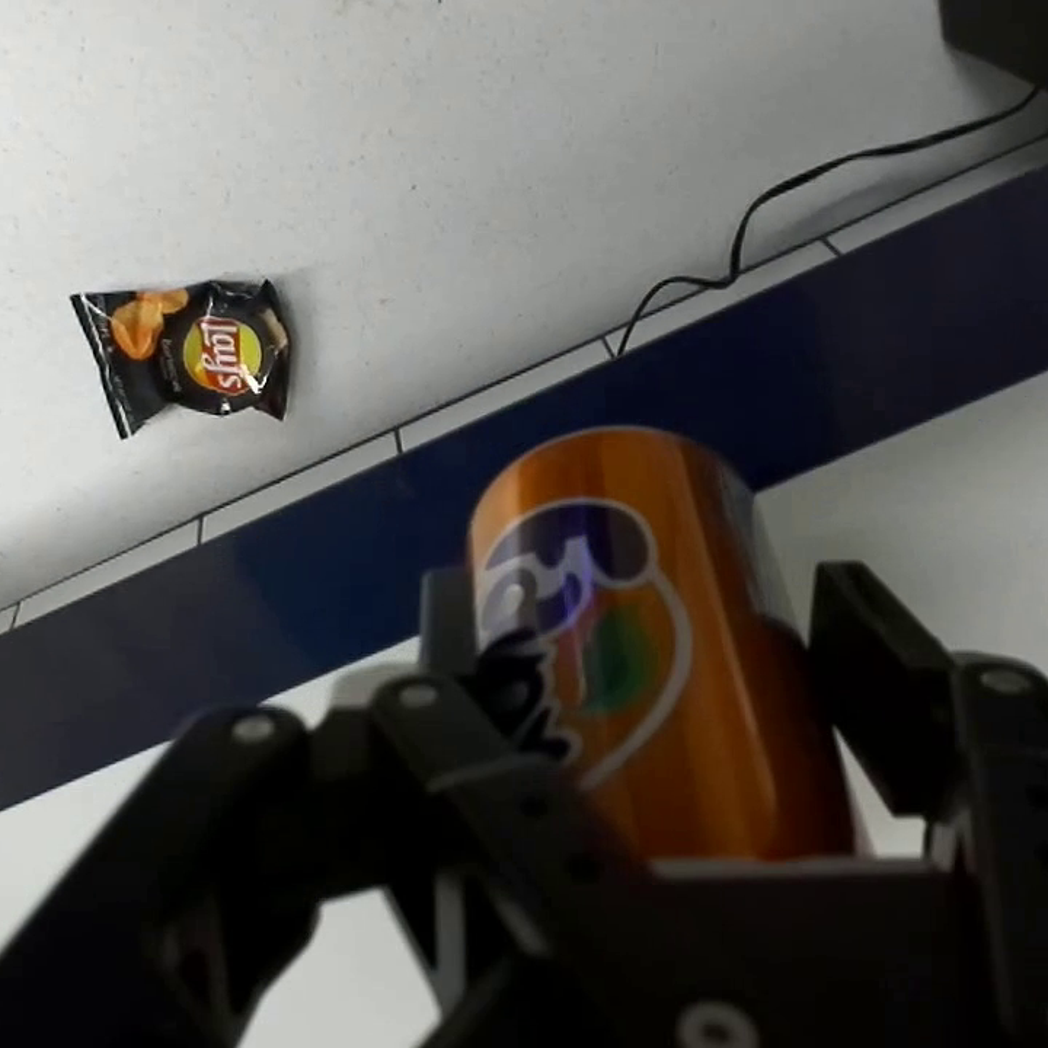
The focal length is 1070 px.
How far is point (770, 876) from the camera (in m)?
0.097
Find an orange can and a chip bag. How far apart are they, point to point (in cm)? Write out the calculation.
Orange can: at (684, 732), depth ≈ 13.8 cm
Chip bag: at (187, 344), depth ≈ 85.5 cm
Gap across the image ≈ 29.5 cm
Depth gap = 85.5 − 13.8 = 71.7 cm
Distance = √(gap across the image² + depth gap²) = √(29.5² + 71.7²) = 77.5 cm
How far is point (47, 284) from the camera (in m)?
0.843
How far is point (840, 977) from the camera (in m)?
0.085
